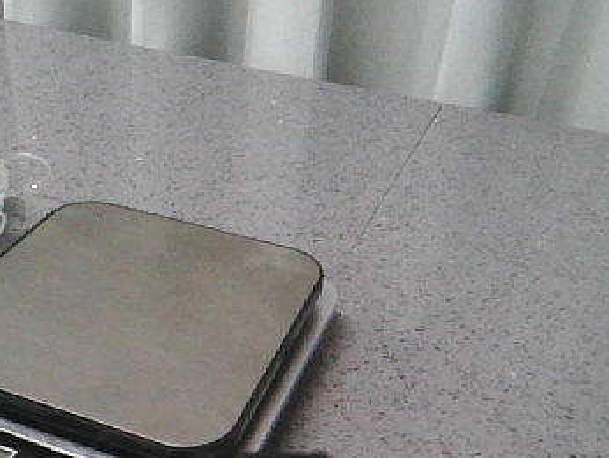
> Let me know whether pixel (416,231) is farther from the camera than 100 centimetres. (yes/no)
no
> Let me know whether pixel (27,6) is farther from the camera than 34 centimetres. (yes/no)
yes
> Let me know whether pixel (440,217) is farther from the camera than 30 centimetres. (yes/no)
yes
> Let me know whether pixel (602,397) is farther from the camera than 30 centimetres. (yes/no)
yes
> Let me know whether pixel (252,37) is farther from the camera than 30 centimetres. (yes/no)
yes
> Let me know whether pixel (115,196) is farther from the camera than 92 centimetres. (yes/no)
no
